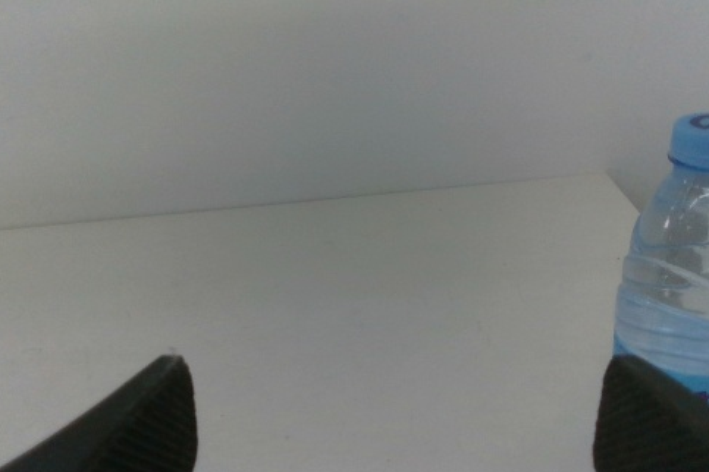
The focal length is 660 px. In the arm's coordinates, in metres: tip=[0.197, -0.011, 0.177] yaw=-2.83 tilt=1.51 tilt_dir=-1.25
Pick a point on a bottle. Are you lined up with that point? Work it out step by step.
Bottle: pixel (695, 289)
Where the gripper would land, going straight down: below the image
Offset right in the image ~ 0.120 m
Offset up in the image ~ 0.142 m
Image right, in the arm's axes = (cos(yaw), sin(yaw)) = (cos(-2.83), sin(-2.83)) = (-0.952, -0.307)
Image up, in the arm's axes = (-sin(yaw), cos(yaw)) = (0.307, -0.952)
Move = offset right * image right + offset up * image up = 0.120 * (-0.952, -0.307) + 0.142 * (0.307, -0.952) = (-0.071, -0.172) m
New position = tip + move = (0.197, -0.011) + (-0.071, -0.172) = (0.126, -0.183) m
Distance to move = sqrt((-0.071)**2 + (-0.172)**2) = 0.186 m
Lined up (within 0.02 m)? 0.186 >= 0.02, so no
